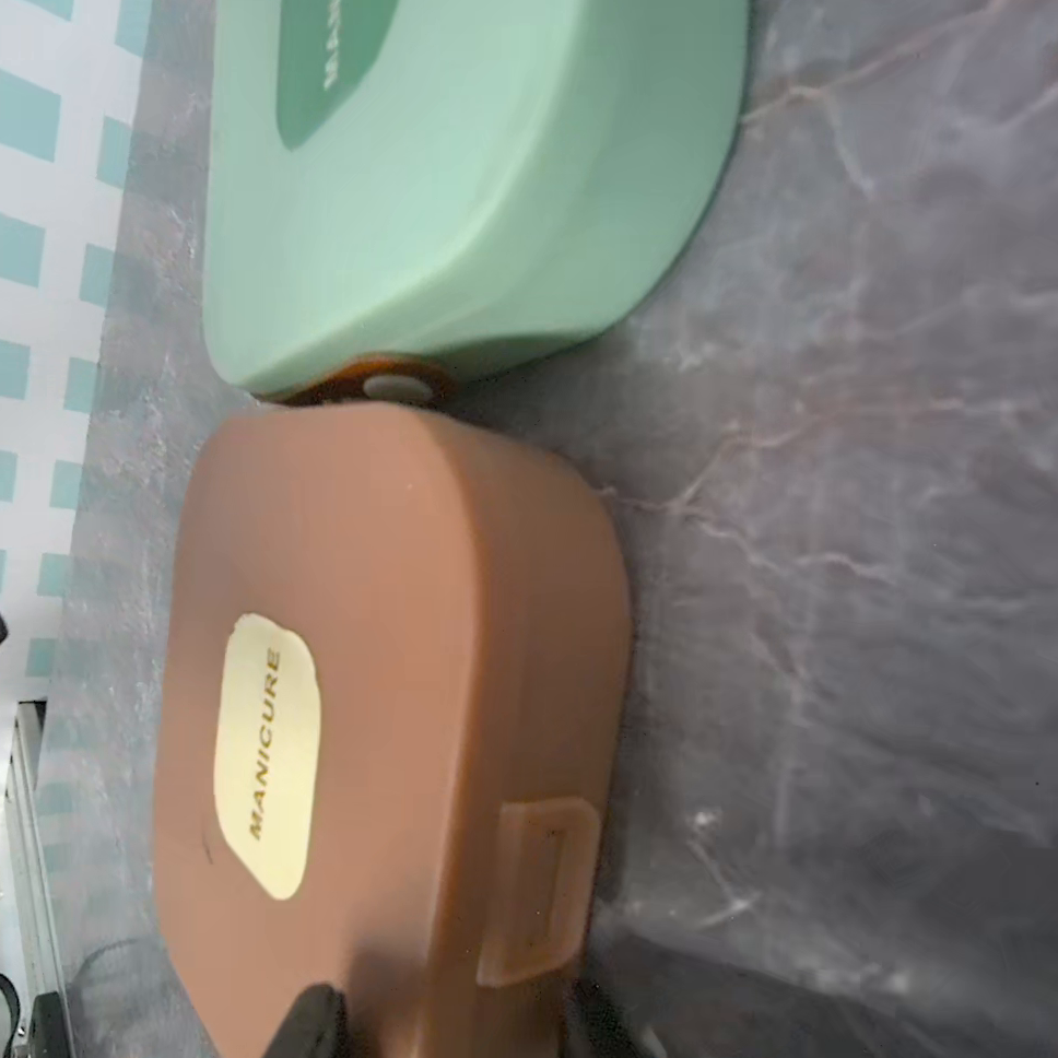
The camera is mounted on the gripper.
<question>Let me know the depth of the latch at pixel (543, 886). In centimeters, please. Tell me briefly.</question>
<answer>The latch at pixel (543, 886) sits 9.4 cm from the camera.</answer>
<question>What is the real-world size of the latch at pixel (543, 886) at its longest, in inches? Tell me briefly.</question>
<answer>The physical length of the latch at pixel (543, 886) comes to roughly 0.9 in.</answer>
